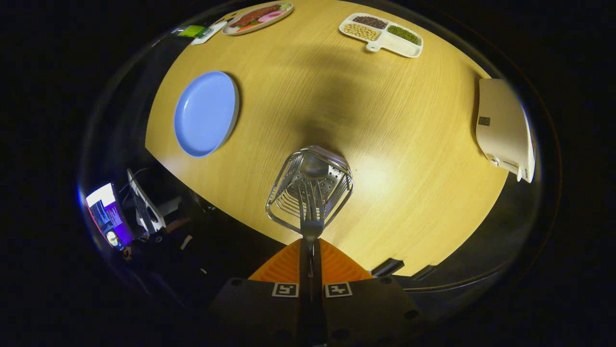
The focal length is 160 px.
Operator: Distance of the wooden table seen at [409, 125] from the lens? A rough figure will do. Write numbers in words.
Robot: Twenty centimetres.
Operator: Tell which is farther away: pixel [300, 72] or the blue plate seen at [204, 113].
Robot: The blue plate seen at [204, 113].
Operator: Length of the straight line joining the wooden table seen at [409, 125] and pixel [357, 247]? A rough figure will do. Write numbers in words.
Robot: Twenty-nine centimetres.
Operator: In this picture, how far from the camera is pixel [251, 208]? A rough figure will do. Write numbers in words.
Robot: Thirty-two centimetres.
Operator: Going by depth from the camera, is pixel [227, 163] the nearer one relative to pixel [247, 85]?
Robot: No.
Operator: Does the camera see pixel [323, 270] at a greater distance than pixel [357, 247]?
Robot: No.
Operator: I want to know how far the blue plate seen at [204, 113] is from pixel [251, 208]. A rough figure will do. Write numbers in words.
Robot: Twenty-seven centimetres.
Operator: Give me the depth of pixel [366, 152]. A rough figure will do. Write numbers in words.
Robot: Twenty-three centimetres.
